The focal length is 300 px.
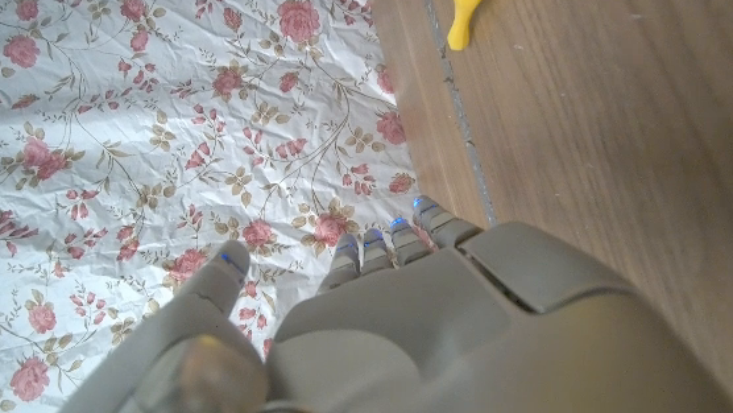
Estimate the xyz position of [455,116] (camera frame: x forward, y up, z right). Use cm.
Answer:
(29.1, 8.1, 8.8)

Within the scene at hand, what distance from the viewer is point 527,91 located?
17.6cm

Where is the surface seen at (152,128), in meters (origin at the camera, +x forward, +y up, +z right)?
(0.541, 0.133, -0.397)

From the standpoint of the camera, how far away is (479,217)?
295mm

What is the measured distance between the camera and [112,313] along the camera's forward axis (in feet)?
1.589

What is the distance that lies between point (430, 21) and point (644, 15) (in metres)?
0.218

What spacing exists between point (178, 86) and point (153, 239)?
0.269 metres

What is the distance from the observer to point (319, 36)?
22.43 inches

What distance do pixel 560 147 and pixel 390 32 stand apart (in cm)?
37.4

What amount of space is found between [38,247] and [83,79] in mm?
301

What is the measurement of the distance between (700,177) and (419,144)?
0.359 meters

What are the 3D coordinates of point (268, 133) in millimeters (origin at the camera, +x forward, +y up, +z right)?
(532, 121, -178)

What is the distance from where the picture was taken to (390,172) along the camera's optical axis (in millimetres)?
532

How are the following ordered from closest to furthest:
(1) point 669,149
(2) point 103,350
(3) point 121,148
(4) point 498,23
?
(1) point 669,149 < (4) point 498,23 < (2) point 103,350 < (3) point 121,148

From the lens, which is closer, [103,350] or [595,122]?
[595,122]

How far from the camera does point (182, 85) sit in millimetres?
558

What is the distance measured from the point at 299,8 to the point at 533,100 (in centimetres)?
55.0

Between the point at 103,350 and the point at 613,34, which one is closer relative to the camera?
the point at 613,34

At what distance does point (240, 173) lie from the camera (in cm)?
52.5

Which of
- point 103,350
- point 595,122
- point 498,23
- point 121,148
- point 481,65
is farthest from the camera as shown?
point 121,148

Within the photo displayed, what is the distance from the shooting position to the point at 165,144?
540 millimetres

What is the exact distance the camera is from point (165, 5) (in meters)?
0.570

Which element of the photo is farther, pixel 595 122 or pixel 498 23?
pixel 498 23
